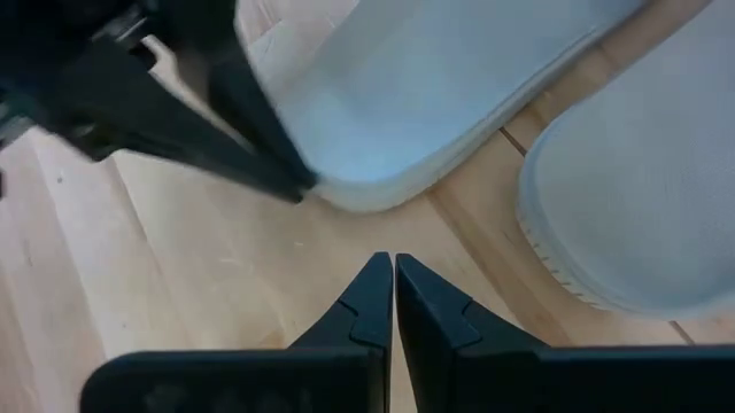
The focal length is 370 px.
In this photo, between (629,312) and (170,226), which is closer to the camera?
(629,312)

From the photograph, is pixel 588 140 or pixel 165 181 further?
pixel 165 181

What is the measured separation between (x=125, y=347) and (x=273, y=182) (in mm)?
132

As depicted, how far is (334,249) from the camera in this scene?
16.9 cm

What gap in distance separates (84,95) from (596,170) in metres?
0.153

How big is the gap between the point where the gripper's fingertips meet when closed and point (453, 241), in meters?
0.056

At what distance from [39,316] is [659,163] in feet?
0.967

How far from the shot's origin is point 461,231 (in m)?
0.158

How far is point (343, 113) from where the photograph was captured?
0.172 m

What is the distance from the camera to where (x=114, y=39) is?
99 mm

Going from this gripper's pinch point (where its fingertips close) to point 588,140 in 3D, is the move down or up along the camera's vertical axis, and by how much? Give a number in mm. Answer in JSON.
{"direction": "up", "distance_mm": 41}

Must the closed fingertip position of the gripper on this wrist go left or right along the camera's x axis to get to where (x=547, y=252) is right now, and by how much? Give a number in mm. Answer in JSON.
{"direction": "right", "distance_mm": 50}

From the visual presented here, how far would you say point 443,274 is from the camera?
0.156 metres

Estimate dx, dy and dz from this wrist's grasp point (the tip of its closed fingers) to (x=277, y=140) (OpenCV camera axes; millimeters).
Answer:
(-40, -41, 15)

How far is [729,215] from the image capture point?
0.374ft

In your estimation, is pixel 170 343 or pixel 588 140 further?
pixel 170 343

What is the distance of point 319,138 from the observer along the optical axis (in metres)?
0.171

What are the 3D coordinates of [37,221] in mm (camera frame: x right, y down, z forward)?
(-192, 9, 215)

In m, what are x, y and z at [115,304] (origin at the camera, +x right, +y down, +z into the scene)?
(-0.130, 0.051, 0.191)

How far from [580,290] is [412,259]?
64 mm

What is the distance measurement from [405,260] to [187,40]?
0.296 feet

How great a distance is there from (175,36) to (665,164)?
0.161 meters

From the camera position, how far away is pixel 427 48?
16.5 cm

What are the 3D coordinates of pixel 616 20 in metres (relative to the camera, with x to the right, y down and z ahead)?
(0.106, -0.079, 0.156)

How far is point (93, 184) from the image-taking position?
21.1cm
